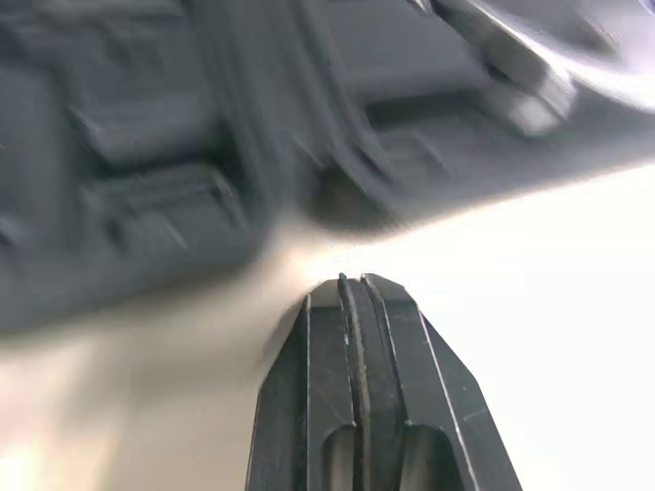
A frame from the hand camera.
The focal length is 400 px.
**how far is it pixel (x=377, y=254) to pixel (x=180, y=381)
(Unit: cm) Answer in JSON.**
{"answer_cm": 5.1}

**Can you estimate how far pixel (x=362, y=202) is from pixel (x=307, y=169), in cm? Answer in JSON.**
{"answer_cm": 1.4}

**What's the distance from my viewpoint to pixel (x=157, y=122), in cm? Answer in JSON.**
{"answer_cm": 8.8}

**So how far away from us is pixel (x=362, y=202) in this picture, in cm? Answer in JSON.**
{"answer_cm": 8.7}

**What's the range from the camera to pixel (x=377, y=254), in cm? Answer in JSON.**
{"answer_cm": 9.6}

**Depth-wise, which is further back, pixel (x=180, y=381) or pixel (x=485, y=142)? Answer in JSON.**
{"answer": "pixel (x=485, y=142)"}

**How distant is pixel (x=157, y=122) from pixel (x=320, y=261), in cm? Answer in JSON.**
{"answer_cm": 4.7}

